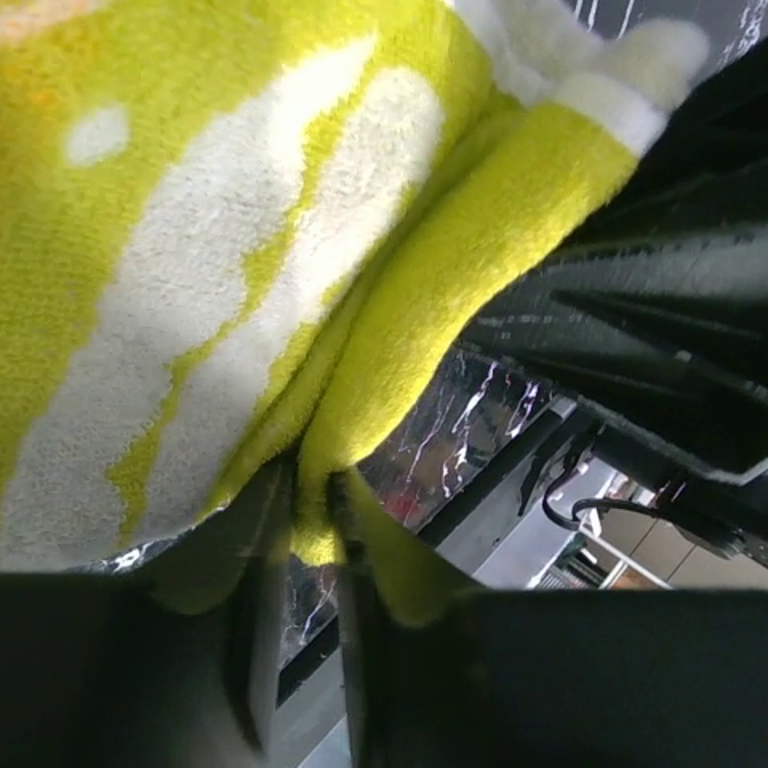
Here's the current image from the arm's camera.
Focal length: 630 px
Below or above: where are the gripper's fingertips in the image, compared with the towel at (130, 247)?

below

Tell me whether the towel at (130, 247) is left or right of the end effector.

left

